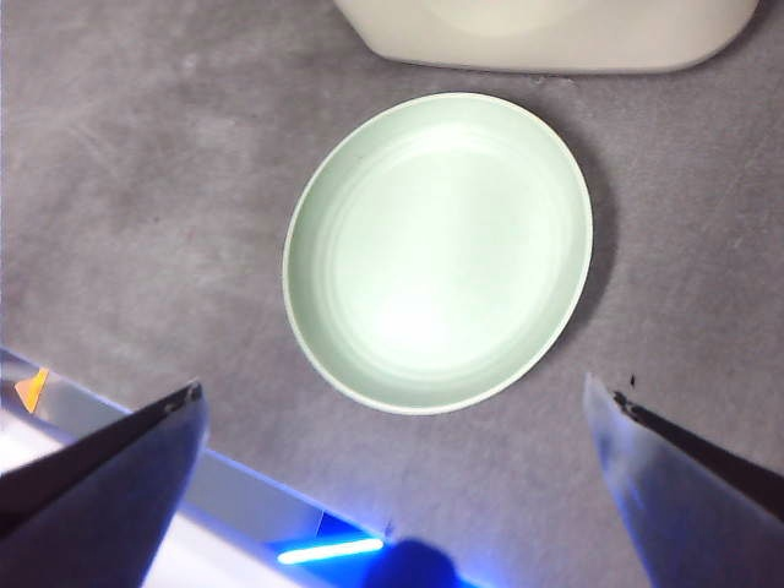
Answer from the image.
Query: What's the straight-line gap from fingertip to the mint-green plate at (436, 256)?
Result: The gap is 0.218 m.
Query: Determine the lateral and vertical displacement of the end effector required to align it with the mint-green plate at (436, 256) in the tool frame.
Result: Shift 0.022 m to the right and 0.032 m down.
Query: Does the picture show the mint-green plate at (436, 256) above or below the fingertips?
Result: The mint-green plate at (436, 256) appears above the fingertips in the picture.
